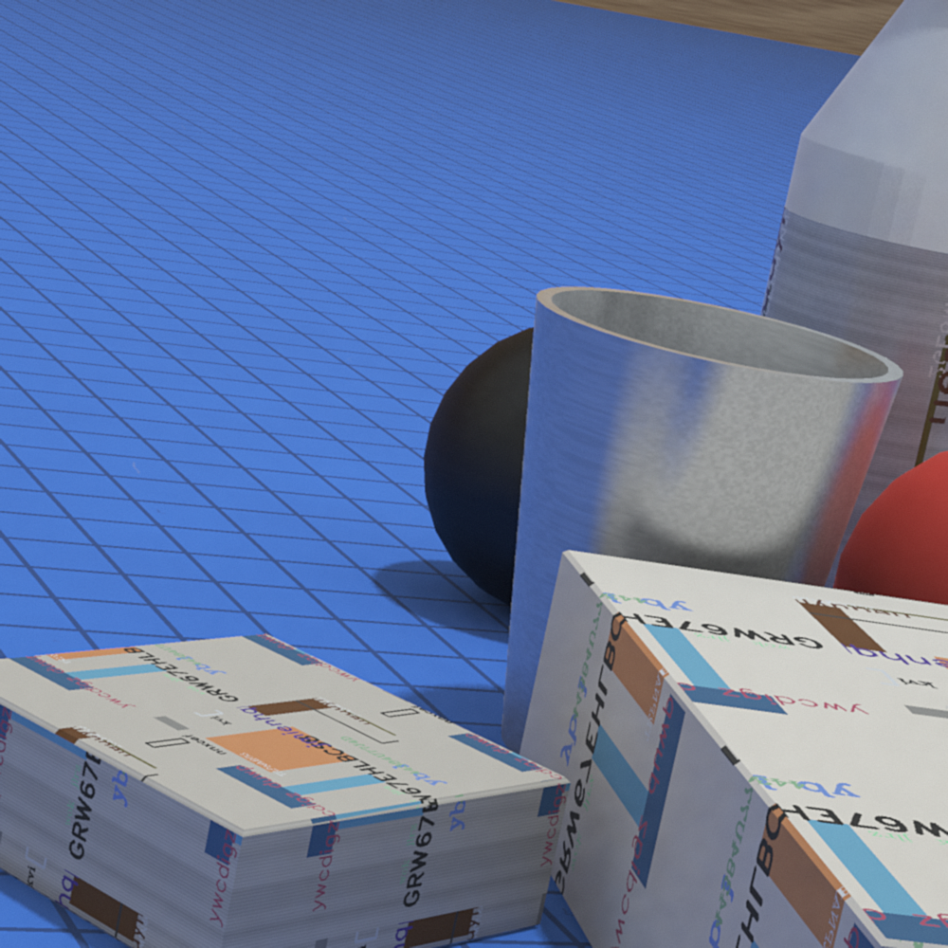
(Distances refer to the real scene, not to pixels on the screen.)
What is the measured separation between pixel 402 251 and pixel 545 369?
686mm

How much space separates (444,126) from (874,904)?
4.777 feet

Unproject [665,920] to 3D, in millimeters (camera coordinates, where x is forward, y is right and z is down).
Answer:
(466, 31, 72)

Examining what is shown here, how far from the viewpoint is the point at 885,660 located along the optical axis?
0.523m

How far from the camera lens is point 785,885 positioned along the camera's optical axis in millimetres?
417

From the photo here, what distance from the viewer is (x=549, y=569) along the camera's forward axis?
585 mm

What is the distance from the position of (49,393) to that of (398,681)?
9.68 inches

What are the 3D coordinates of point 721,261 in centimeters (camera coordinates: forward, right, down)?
(144.9, 12.3, -10.6)

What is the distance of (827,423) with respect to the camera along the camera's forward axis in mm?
567

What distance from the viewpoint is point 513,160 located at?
1708 mm

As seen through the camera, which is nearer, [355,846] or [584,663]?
[355,846]

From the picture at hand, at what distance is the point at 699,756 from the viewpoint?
18.18 inches

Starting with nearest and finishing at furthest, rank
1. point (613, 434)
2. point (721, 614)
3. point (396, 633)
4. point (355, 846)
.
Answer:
point (355, 846), point (721, 614), point (613, 434), point (396, 633)

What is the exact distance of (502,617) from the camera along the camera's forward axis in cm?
70.5

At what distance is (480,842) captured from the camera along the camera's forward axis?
1.601 feet

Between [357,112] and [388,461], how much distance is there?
977 mm

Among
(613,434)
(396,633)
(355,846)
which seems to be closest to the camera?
(355,846)

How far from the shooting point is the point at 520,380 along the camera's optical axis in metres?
0.683

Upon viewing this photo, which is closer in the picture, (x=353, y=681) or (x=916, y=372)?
(x=353, y=681)

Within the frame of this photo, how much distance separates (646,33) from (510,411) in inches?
104.21

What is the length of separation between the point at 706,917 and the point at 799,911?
39mm

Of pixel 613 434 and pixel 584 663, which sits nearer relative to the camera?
pixel 584 663

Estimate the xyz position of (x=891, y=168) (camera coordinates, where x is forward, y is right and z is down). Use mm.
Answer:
(678, 97, -71)
